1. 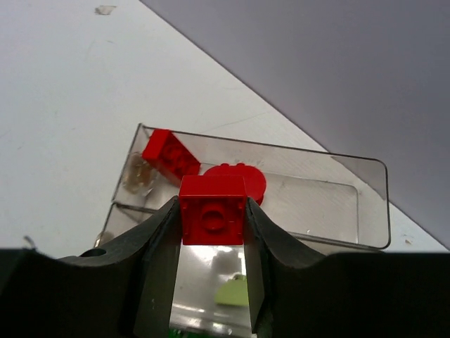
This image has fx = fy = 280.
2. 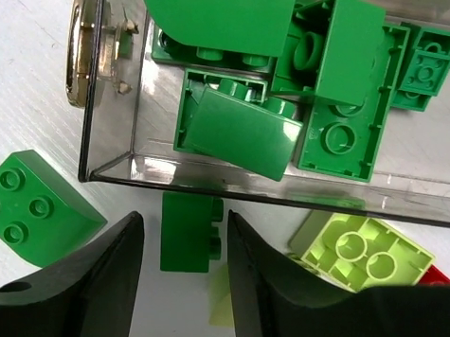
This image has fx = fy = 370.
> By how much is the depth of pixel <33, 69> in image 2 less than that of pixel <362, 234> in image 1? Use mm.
112 mm
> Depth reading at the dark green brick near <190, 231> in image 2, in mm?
About 141 mm
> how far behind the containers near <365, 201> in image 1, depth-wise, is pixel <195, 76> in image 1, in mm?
About 76 mm
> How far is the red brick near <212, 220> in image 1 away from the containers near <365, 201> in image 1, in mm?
About 215 mm
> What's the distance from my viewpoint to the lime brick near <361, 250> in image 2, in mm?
About 157 mm
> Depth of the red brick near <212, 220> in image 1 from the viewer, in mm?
About 134 mm
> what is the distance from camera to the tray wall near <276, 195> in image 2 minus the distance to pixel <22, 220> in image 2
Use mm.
About -29 mm
